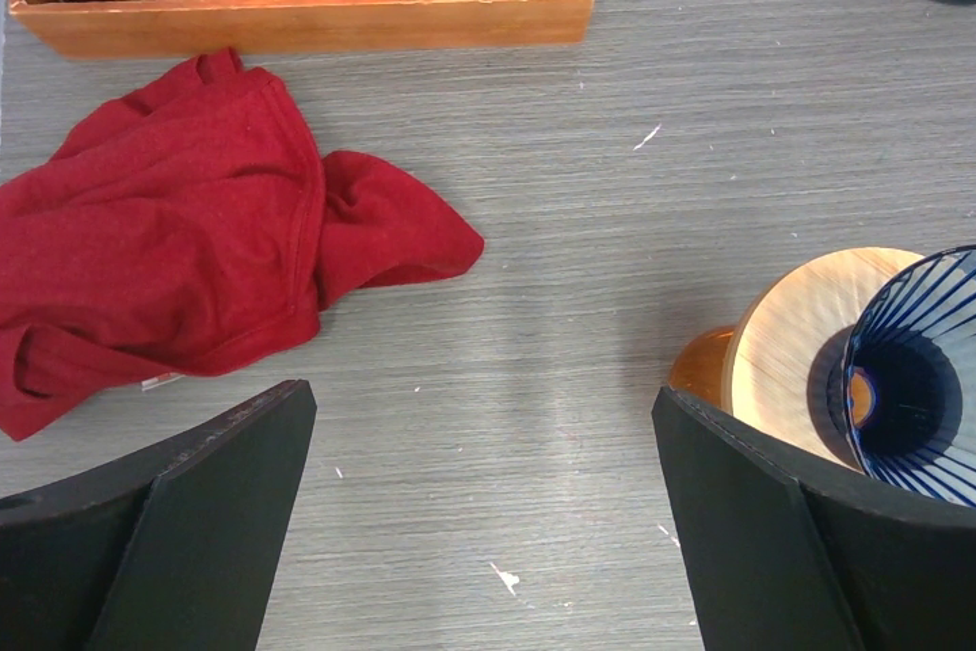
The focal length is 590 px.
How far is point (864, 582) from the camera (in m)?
0.066
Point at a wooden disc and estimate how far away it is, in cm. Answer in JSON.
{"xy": [795, 326], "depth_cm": 22.7}
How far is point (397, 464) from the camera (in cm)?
35.8
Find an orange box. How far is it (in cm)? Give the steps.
Location: (443, 26)
Edges: (29, 29), (586, 29)
Span in pixels = 586 - 29 = 557 px
True span ≈ 34.4 cm
Depth = focal length × true span / span in pixels = 590 × 34.4 / 557 = 36.4 cm
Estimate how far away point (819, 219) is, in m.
0.377
